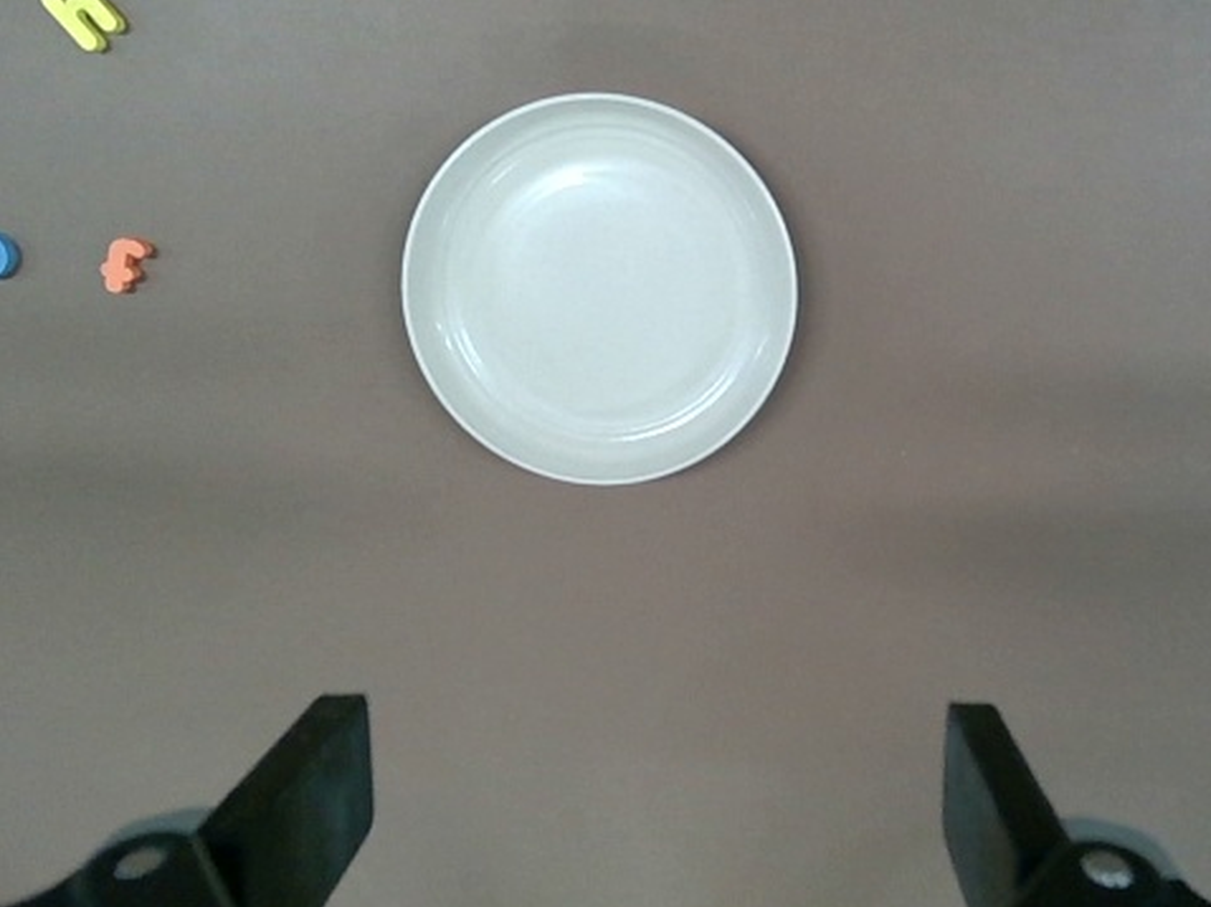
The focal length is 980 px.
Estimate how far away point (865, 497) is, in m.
0.538
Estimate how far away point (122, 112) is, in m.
0.502
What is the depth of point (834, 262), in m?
0.511
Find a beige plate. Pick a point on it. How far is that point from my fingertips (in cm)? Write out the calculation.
Where the fingertips would meet: at (666, 723), depth ≈ 16.4 cm
Beige plate: at (601, 287), depth ≈ 51.3 cm
Forward = object depth − fingertip depth = 51.3 − 16.4 = 34.9 cm
Right of the fingertips ≈ -5.7 cm
Down from the fingertips ≈ -10.1 cm
Straight-line distance = √(forward² + right² + down²) = √(34.9² + (-5.7)² + (-10.1)²) = 36.8 cm
